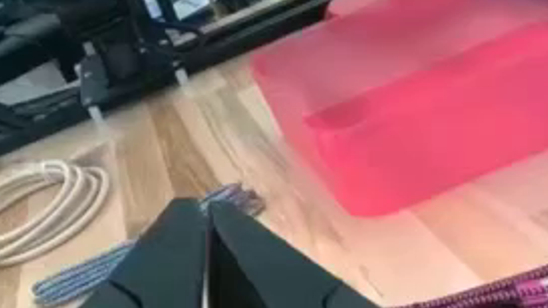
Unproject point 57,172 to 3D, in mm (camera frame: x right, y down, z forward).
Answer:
(-205, 18, 600)

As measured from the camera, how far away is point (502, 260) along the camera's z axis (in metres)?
0.360

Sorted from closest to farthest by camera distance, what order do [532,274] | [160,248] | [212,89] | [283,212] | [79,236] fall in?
[160,248] → [532,274] → [283,212] → [79,236] → [212,89]

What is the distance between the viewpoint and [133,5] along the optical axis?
28.16 inches

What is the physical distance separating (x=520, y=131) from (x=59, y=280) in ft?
1.002

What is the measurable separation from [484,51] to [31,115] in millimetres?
484

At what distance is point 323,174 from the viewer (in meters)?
0.460

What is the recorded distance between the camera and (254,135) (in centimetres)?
56.4

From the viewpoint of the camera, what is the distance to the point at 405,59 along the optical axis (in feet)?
1.882

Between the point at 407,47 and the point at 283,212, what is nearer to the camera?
the point at 283,212

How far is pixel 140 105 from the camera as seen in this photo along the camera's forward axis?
2.349 feet

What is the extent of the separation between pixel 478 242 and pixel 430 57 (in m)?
0.240

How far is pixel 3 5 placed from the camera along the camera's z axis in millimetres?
538

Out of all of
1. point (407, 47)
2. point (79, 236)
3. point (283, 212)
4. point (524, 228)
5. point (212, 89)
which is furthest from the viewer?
point (212, 89)

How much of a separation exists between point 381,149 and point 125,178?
0.262 m

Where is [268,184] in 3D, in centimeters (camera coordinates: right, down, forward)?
(-0.6, 2.2, 49.2)

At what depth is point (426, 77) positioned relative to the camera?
1.841 feet

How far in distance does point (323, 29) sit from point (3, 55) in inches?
24.84

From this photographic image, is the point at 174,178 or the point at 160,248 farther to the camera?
the point at 174,178

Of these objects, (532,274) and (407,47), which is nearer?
(532,274)

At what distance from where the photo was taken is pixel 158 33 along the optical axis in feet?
2.565

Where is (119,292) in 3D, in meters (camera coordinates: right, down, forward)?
(-0.017, 0.015, 0.071)

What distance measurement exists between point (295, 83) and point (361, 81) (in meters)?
0.059
